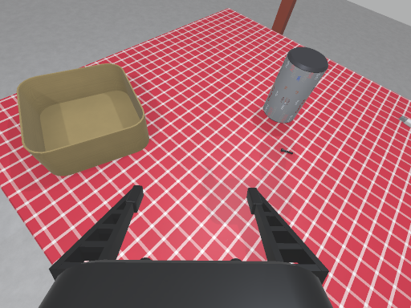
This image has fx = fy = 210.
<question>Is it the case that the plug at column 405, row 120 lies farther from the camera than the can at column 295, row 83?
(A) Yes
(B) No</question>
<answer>(A) Yes</answer>
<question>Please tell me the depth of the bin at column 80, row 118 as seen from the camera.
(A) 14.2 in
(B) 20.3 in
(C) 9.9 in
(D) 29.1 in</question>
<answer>(A) 14.2 in</answer>
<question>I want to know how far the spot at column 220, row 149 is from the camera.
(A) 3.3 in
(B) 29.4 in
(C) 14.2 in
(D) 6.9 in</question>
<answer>(C) 14.2 in</answer>
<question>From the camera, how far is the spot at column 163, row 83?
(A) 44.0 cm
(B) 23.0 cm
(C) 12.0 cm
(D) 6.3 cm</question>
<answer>(A) 44.0 cm</answer>
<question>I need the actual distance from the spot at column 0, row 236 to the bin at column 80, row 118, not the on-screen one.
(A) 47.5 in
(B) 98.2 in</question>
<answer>(A) 47.5 in</answer>
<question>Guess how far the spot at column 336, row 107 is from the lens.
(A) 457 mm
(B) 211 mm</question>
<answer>(A) 457 mm</answer>
